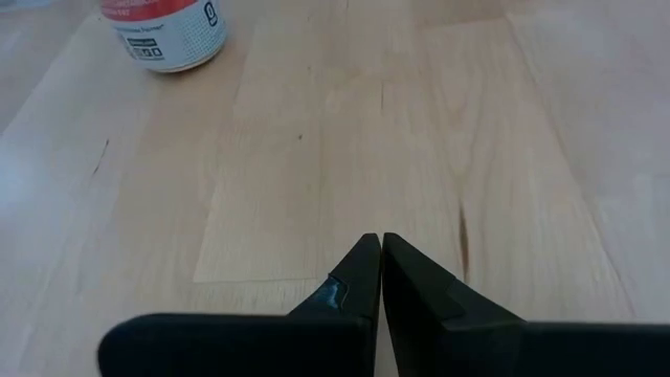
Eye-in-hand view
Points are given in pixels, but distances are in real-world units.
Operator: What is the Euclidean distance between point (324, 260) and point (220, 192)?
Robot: ~5.6cm
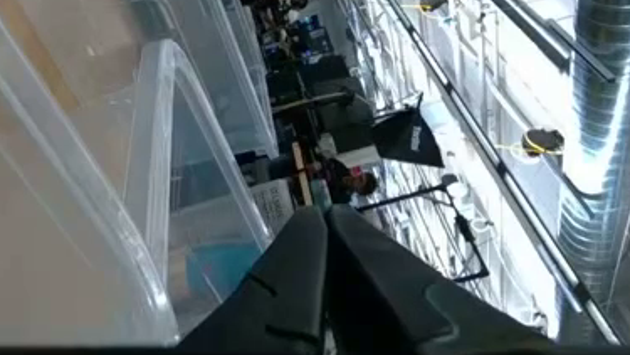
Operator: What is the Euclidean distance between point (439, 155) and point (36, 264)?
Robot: ~299.8cm
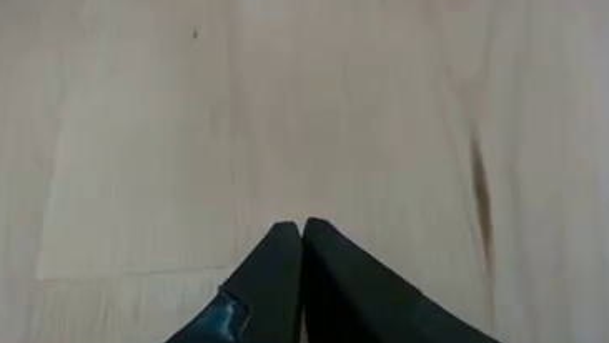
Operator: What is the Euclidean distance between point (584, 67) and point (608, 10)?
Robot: ~2.0cm
